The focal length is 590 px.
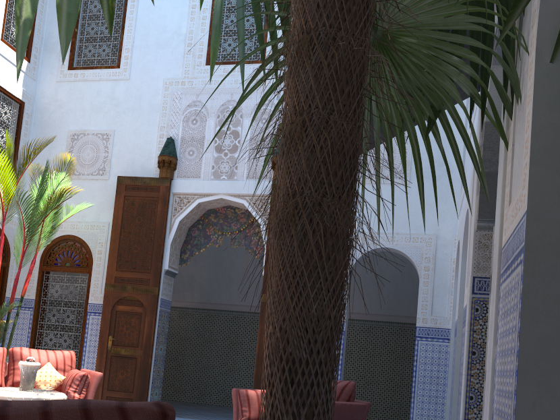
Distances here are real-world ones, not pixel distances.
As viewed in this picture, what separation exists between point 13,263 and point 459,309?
15.6ft

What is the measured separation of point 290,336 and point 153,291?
16.9 feet

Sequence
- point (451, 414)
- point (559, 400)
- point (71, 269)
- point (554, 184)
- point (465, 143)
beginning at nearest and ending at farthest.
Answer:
point (559, 400) < point (554, 184) < point (465, 143) < point (451, 414) < point (71, 269)

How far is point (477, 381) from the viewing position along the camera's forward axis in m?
2.95

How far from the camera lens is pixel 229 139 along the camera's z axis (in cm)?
623

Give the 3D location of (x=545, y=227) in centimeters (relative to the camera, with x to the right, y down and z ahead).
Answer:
(66, 4, 147)

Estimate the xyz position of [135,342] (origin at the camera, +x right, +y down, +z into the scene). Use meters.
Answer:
(-1.46, 1.32, 5.81)

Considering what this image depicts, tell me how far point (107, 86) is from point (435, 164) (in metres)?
3.61

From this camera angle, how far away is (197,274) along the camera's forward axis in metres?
8.38

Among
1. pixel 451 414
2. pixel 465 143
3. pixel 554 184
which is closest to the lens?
pixel 554 184

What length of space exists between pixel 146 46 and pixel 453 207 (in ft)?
12.2

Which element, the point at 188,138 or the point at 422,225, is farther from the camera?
the point at 188,138

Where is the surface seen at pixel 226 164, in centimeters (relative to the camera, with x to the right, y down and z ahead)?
(-55, -45, 617)

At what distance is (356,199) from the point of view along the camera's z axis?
43.0 inches

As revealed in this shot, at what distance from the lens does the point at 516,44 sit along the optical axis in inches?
80.3

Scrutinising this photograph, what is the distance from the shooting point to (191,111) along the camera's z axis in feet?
21.0

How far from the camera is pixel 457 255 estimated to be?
17.1 feet

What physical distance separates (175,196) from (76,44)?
228cm

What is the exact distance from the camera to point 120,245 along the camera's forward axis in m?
6.09

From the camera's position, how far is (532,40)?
5.49 ft

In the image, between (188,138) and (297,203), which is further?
(188,138)

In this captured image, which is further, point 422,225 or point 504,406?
point 422,225

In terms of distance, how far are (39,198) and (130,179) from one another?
114cm
